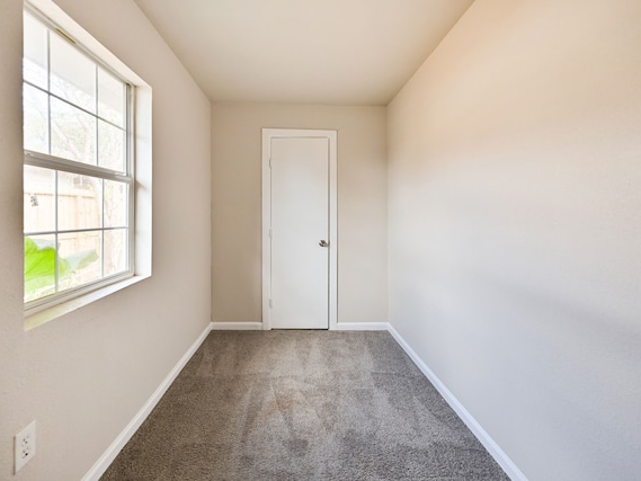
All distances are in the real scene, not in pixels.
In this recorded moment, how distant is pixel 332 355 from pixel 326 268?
0.96 m

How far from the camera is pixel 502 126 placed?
1.50 m

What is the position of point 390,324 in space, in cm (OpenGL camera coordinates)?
(76, -93, -335)

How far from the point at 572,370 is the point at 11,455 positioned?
1.95 meters

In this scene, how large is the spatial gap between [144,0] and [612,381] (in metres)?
2.75

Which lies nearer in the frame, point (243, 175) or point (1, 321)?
point (1, 321)

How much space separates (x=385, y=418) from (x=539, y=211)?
1.46 m

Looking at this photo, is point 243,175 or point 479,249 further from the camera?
point 243,175

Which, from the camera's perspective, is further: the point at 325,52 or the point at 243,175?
the point at 243,175

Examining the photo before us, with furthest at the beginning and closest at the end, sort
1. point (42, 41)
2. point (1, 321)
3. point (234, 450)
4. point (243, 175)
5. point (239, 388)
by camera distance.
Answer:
point (243, 175)
point (239, 388)
point (234, 450)
point (42, 41)
point (1, 321)

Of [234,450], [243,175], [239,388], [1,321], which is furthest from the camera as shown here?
[243,175]

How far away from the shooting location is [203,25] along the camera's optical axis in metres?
1.95

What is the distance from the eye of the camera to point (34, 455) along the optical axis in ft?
3.51

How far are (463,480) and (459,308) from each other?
2.87ft

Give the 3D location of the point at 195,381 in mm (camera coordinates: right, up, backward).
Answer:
(-936, -1052, -2265)

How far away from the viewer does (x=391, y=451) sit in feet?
5.31

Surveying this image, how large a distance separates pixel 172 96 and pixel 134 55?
53 centimetres

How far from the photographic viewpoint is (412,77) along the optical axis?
2664mm

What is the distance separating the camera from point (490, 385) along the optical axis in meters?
1.61

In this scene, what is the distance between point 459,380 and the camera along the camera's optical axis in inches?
75.9

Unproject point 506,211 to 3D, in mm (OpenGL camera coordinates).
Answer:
(899, 142, -1480)

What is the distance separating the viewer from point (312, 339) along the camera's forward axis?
311 centimetres

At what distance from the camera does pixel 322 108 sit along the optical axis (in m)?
3.33
